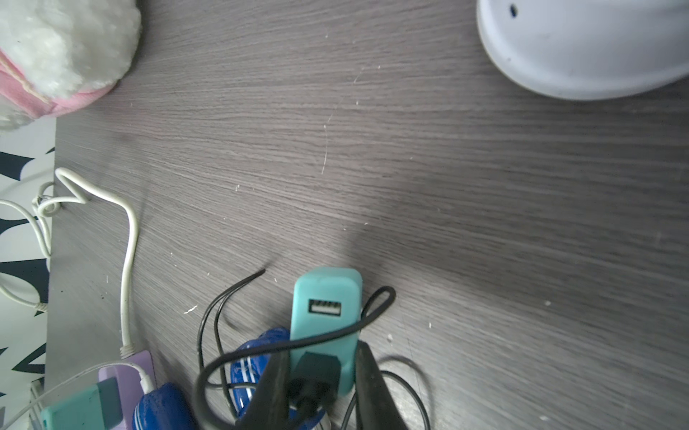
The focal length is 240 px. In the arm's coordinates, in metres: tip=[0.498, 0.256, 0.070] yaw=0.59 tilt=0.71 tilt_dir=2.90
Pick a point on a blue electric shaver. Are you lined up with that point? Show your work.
Blue electric shaver: pixel (245, 371)
Spot straight below the gripper: (334, 353)
Offset right in the image: about -0.078 m
Offset up in the image: about -0.041 m
Image right, in the arm's axes = (cos(yaw), sin(yaw)) = (cos(0.59), sin(0.59)) = (0.831, 0.556)
Image up, in the arm's axes = (-sin(yaw), cos(yaw)) = (-0.556, 0.831)
Move = offset right * image right + offset up * image up = -0.078 * (0.831, 0.556) + (-0.041) * (-0.556, 0.831) = (-0.042, -0.077) m
Goal = tip + move = (0.498, 0.256) + (-0.042, -0.077) = (0.456, 0.179) m
Length of the move = sqrt((-0.042)^2 + (-0.077)^2) = 0.088 m
Lined up (within 0.02 m)? 0.088 >= 0.02, so no
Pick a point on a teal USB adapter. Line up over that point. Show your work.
Teal USB adapter: pixel (326, 320)
Spot straight below the gripper: (334, 353)
Offset right in the image: about -0.001 m
Offset up in the image: about 0.014 m
Image right, in the arm's axes = (cos(yaw), sin(yaw)) = (cos(0.59), sin(0.59)) = (0.831, 0.556)
Image up, in the arm's axes = (-sin(yaw), cos(yaw)) = (-0.556, 0.831)
Move = offset right * image right + offset up * image up = -0.001 * (0.831, 0.556) + 0.014 * (-0.556, 0.831) = (-0.009, 0.011) m
Goal = tip + move = (0.498, 0.256) + (-0.009, 0.011) = (0.489, 0.267) m
Length of the move = sqrt((-0.009)^2 + 0.011^2) = 0.014 m
Lined up before the move (within 0.02 m)? 0.014 < 0.02, so yes
